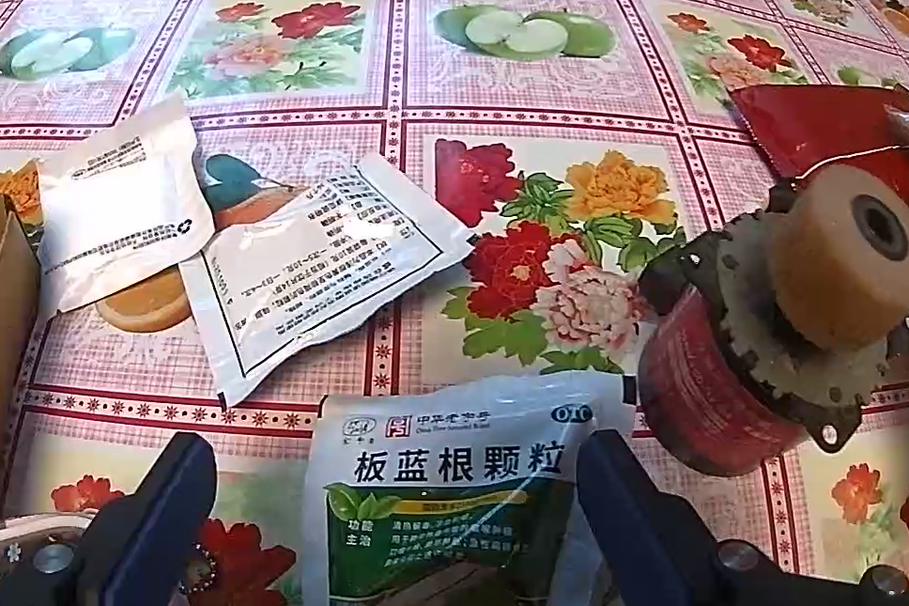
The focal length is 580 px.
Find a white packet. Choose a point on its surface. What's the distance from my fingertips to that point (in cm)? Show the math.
Where the fingertips would meet: at (393, 436), depth: about 13.1 cm
White packet: at (300, 277), depth: about 17.4 cm
Ahead = object depth - fingertip depth = 17.4 - 13.1 = 4.3 cm
Right of the fingertips: about -2.8 cm
Down from the fingertips: about -3.7 cm
Straight-line distance = sqrt(ahead^2 + right^2 + down^2) = sqrt(4.3^2 + (-2.8)^2 + (-3.7)^2) = 6.3 cm
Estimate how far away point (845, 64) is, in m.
0.261
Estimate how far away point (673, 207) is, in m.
0.198
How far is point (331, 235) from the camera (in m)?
0.180
